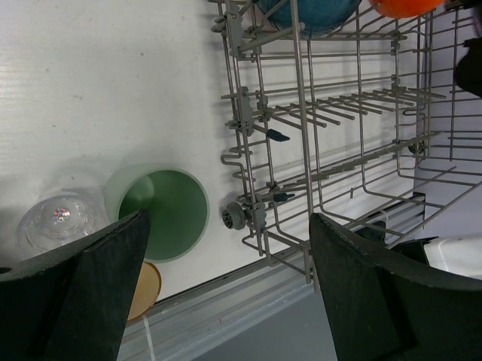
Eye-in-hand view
- How far am I from the blue bowl @ (321,15), measured at the fingertips (cm)?
- 24.4 cm
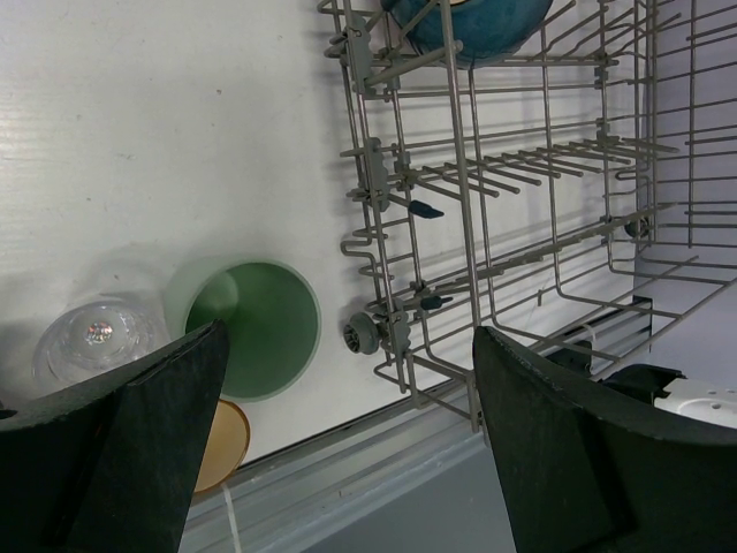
- How far am I from the blue bowl @ (492,28), measured at the fingertips (cm)?
- 22.3 cm
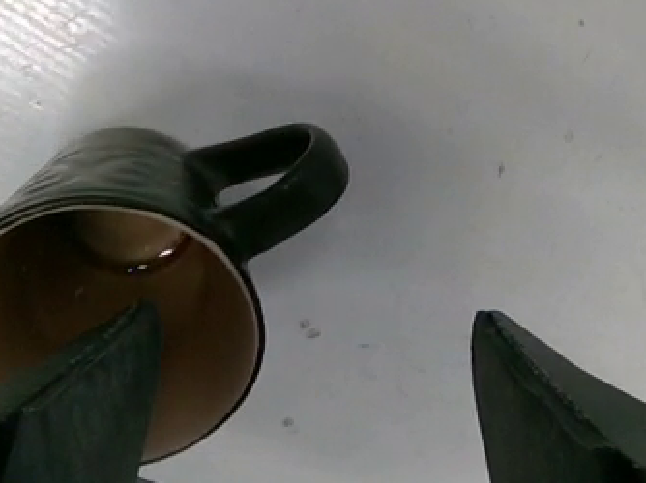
- How far am I from the cup @ (29,304), measured at the fingertips (cm)?
- 8.4 cm
